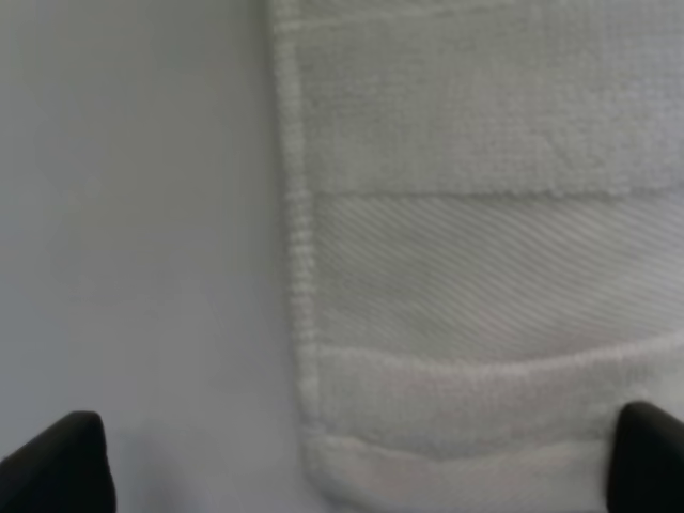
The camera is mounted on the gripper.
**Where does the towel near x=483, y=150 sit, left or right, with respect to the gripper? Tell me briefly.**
My answer: right.

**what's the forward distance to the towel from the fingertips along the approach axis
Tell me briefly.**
The towel: 0.4 inches.

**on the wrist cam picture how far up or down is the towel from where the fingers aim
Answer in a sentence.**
Offset is 2.0 inches up.

